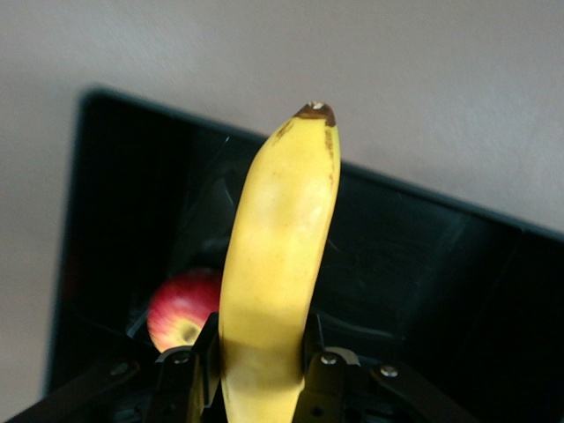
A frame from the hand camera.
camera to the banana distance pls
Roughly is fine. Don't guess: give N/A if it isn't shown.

The banana sits about 123 millimeters away.

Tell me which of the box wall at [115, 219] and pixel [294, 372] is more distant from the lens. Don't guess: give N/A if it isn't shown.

Looks like the box wall at [115, 219].

